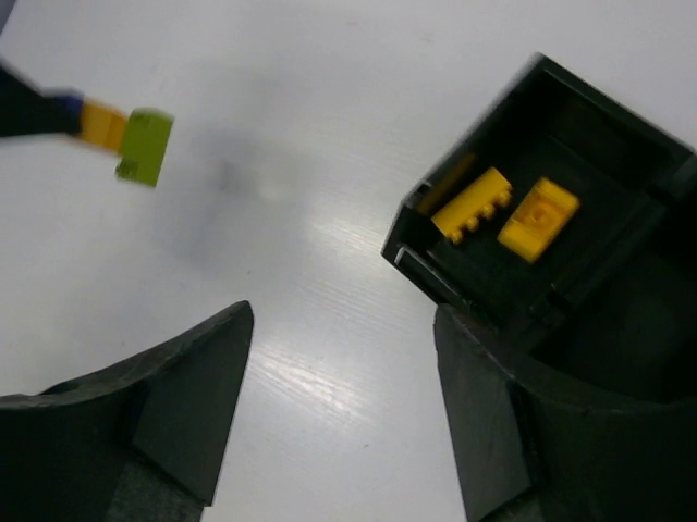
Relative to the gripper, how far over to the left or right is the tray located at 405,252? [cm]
4.1 centimeters to the right, roughly.
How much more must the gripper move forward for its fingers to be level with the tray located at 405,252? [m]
0.133 meters forward.
